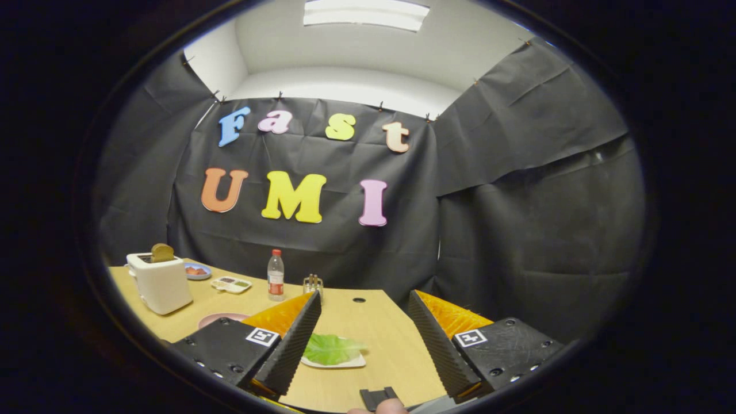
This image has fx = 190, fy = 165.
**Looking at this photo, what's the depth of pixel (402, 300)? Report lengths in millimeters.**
roughly 1003 millimeters

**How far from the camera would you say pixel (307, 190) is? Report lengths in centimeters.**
roughly 103.0 centimeters

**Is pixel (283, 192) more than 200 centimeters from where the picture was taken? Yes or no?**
no

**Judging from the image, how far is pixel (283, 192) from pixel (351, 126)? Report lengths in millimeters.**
roughly 692 millimeters

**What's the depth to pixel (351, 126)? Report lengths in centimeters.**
roughly 116.7 centimeters

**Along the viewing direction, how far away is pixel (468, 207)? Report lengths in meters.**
roughly 0.901 meters

